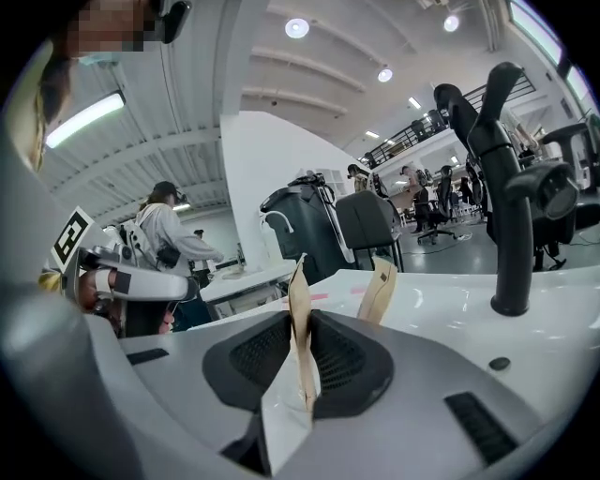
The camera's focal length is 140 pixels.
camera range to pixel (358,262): 47 in
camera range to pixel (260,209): 52 in
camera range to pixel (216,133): 64 in
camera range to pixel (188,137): 58 in
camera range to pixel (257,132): 83 in
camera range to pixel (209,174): 107 in
